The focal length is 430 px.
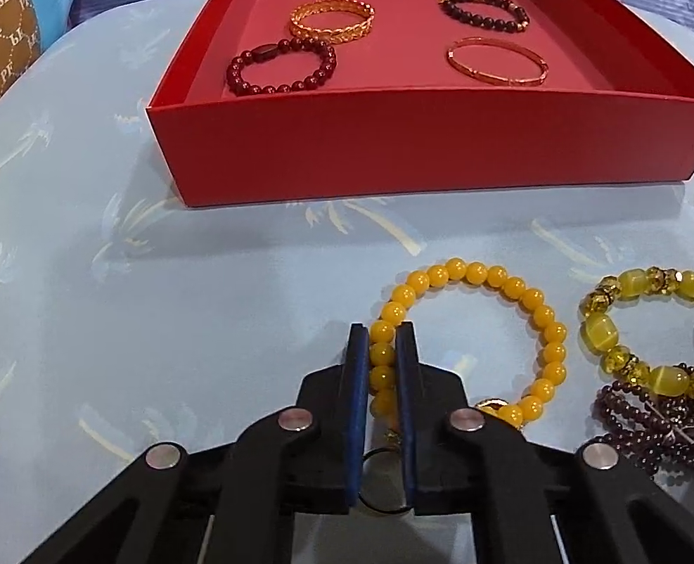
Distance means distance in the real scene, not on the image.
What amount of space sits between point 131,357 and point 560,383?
13.9 centimetres

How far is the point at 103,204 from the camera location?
16.8 cm

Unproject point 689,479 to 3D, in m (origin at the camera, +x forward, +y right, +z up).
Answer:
(0.098, 0.109, -0.071)

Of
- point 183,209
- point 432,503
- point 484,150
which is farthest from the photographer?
point 183,209

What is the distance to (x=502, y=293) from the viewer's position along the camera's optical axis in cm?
14.0

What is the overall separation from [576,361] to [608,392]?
0.01 m

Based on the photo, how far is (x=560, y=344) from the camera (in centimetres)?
12.5

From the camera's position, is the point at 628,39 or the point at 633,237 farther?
the point at 628,39

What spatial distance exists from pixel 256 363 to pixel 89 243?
91 mm

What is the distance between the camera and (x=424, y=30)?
0.24m

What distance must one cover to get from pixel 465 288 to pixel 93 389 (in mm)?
131

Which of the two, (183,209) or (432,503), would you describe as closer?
(432,503)

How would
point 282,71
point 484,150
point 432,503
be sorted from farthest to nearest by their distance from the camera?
point 282,71 → point 484,150 → point 432,503

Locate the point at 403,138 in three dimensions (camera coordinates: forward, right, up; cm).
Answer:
(13.8, 1.9, 4.8)

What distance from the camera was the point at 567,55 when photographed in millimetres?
227

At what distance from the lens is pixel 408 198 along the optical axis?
163 mm

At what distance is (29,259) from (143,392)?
8.9 centimetres

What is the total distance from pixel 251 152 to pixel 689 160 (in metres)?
0.19

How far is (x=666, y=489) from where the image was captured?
0.10m

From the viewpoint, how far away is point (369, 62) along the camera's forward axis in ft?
0.72

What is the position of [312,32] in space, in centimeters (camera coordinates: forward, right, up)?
(22.8, -2.3, 14.8)

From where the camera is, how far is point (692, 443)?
9.6 cm
